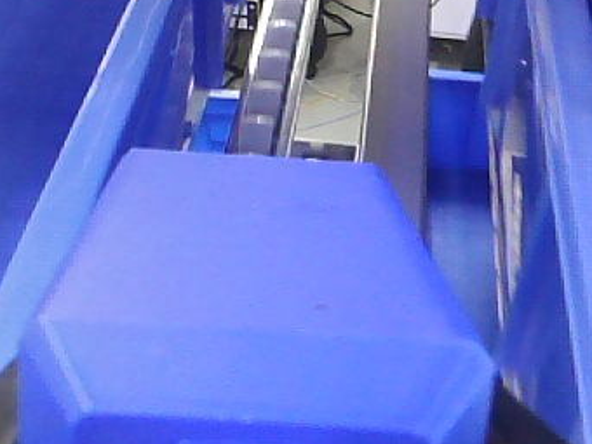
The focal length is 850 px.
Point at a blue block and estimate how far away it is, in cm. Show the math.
Location: (258, 371)
Edges: (23, 385), (488, 402)
Size in the image = sqrt((488 - 23)^2 + (402 - 385)^2) = 465 px
Physical size: about 4.6 cm
Distance = focal length * physical size / size in the image = 850 * 4.6 / 465 = 8.4 cm
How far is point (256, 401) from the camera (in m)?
0.08
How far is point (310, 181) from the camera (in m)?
0.14
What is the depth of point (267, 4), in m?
0.65
